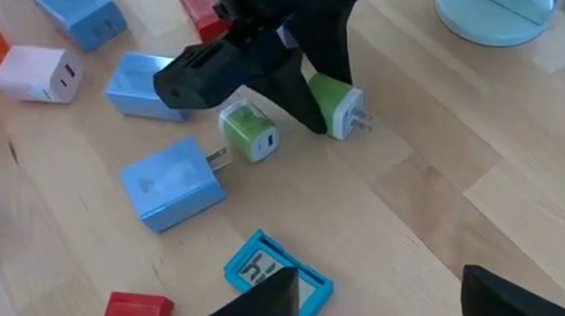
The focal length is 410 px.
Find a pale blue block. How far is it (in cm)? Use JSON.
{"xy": [132, 95], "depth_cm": 30.7}
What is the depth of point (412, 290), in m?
0.266
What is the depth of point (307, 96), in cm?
28.2
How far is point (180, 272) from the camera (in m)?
0.273
